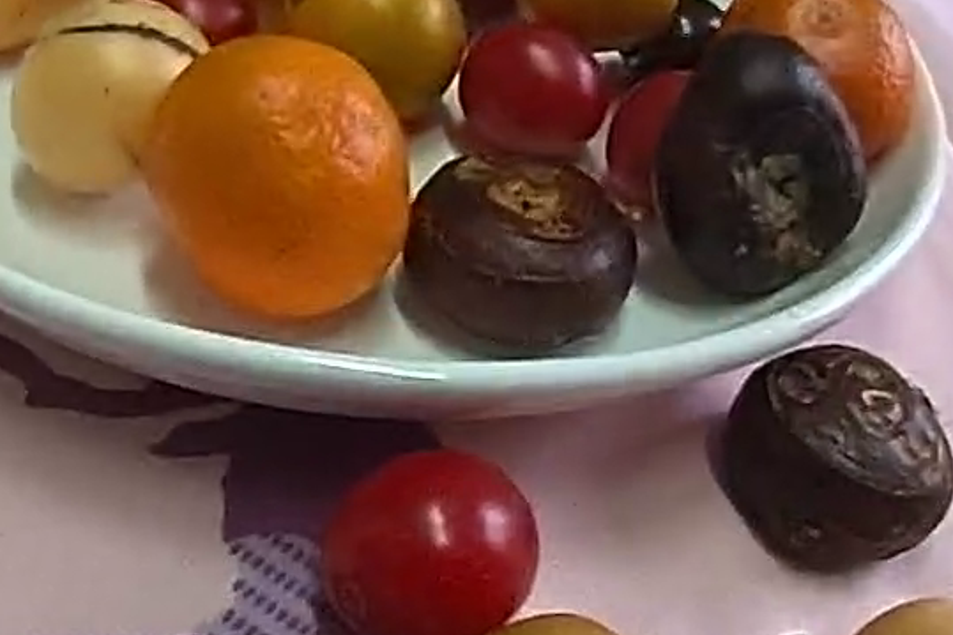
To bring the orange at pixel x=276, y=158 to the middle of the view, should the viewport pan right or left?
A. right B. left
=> B
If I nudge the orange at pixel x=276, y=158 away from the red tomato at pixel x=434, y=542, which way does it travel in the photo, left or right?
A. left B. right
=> A
